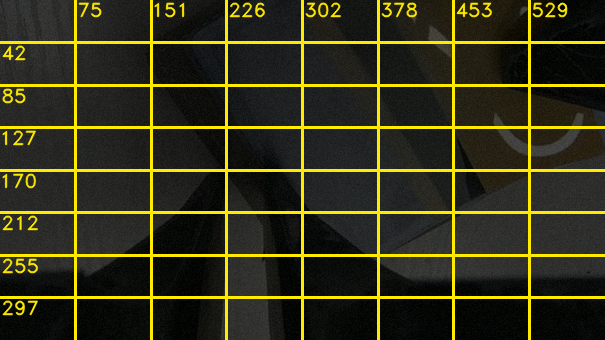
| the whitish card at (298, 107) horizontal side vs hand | right |
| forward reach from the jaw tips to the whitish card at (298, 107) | 10 millimeters |
